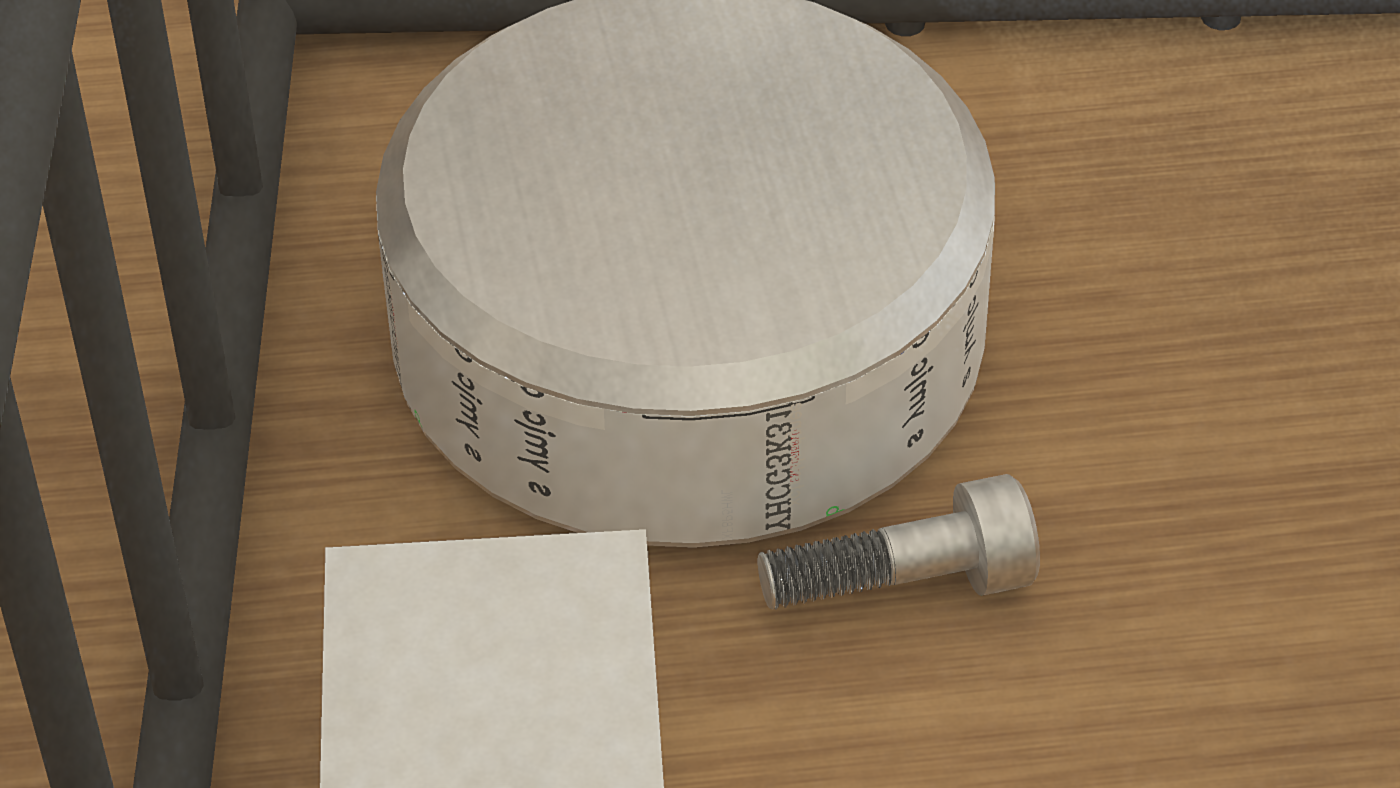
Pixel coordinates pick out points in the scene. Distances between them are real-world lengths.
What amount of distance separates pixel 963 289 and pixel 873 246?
0.013 m

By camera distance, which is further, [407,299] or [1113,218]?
[1113,218]

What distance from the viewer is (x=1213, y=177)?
0.473 m

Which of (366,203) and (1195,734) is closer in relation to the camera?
(1195,734)

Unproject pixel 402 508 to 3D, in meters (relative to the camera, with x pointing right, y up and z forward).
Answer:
(-0.041, -0.016, 0.429)

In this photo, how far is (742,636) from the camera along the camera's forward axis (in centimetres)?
41.3

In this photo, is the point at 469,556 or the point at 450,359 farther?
the point at 450,359

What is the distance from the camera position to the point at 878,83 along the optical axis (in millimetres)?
435

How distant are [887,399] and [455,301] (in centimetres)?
5.8

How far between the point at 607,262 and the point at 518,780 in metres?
0.087

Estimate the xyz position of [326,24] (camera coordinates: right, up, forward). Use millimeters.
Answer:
(-59, 58, 490)

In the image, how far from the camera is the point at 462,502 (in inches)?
16.91

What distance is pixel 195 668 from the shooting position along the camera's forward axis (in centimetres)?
39.1

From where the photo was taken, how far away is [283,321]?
45.4 cm

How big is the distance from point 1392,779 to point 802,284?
0.099 metres

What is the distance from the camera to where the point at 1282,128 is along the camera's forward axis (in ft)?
1.575

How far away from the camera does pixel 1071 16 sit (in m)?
0.492
